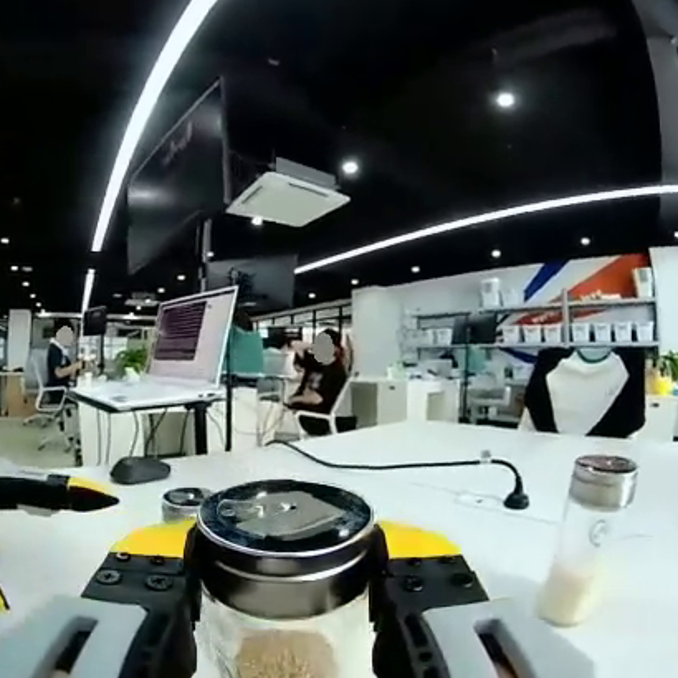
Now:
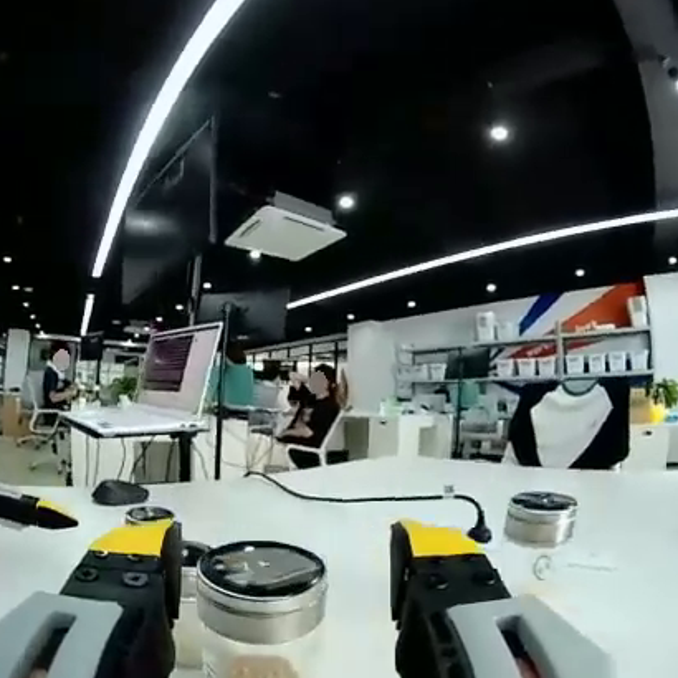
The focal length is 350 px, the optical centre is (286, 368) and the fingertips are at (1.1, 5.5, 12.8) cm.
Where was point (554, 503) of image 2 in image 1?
[619, 466]
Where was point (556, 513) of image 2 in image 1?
[620, 476]
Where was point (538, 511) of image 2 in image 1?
[607, 475]
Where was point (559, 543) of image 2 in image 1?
[622, 506]
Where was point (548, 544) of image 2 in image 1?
[615, 508]
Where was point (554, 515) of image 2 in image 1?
[619, 477]
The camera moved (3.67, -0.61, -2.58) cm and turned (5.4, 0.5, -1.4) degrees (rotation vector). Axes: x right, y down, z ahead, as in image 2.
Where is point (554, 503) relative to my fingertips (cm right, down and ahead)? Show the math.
Same point in image 1: (619, 466)
Lens distortion: too large to triangulate
Estimated depth ≈ 16.3 cm
Right of the camera ≈ 17.3 cm
Down from the camera ≈ 8.7 cm
Offset = (right, down, depth) - fingertips = (17.3, 8.7, 16.3) - (1.1, 5.5, 12.8) = (16.2, 3.2, 3.5) cm
Is that point where the fingertips would close? no
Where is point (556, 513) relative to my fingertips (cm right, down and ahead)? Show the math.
Same point in image 1: (620, 476)
Lens distortion: too large to triangulate
Estimated depth ≈ 14.9 cm
Right of the camera ≈ 16.1 cm
Down from the camera ≈ 8.7 cm
Offset = (right, down, depth) - fingertips = (16.1, 8.7, 14.9) - (1.1, 5.5, 12.8) = (15.0, 3.2, 2.1) cm
Is that point where the fingertips would close? no
